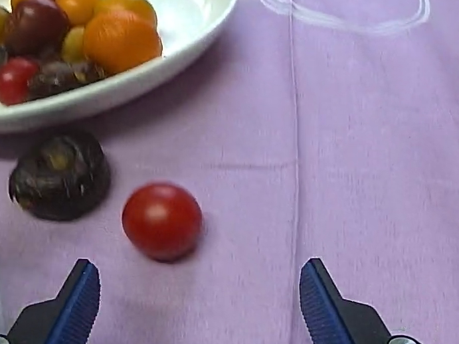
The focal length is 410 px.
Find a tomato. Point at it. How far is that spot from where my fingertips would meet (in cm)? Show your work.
Where the fingertips would meet: pixel (204, 275), depth ≈ 12.9 cm
Tomato: pixel (163, 215), depth ≈ 15.1 cm
Ahead = object depth − fingertip depth = 15.1 − 12.9 = 2.2 cm
Right of the fingertips ≈ -1.5 cm
Down from the fingertips ≈ -1.7 cm
Straight-line distance = √(ahead² + right² + down²) = √(2.2² + (-1.5)² + (-1.7)²) = 3.2 cm
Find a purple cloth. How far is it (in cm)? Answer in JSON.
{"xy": [388, 113], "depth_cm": 20.5}
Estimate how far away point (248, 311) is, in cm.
14.5
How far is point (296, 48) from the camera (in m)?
0.250
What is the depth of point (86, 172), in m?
0.175
